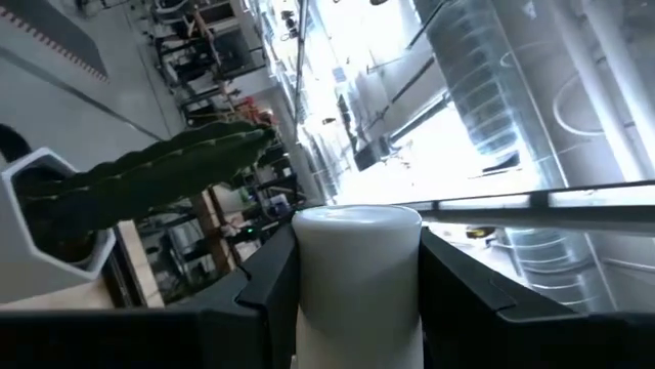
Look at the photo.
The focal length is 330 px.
Looking through the camera, the spot at (344, 163) is about 4.93 meters away.
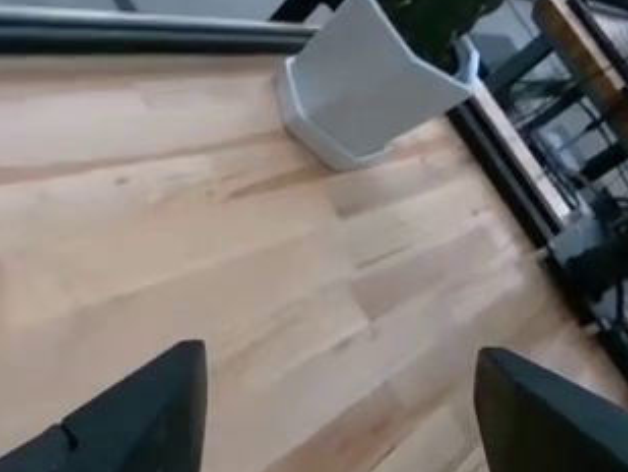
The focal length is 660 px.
Looking through the camera, the spot at (190, 265) is about 0.45 meters away.
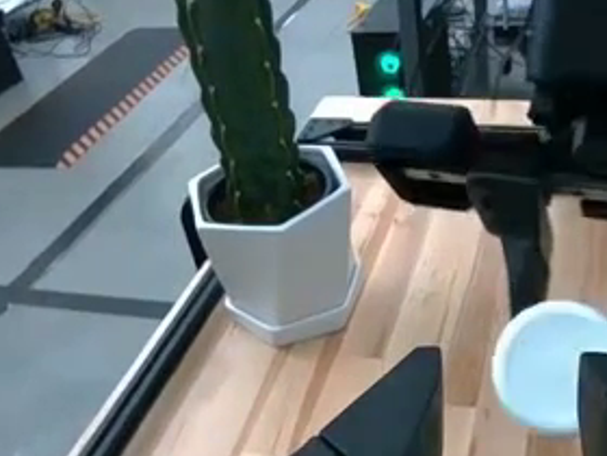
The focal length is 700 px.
Looking through the camera, the spot at (510, 68) is about 2.55 meters away.
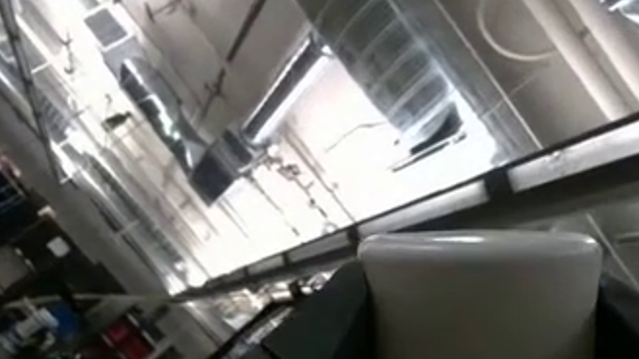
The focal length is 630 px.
Looking through the camera, the spot at (239, 76) is about 3.93 meters away.
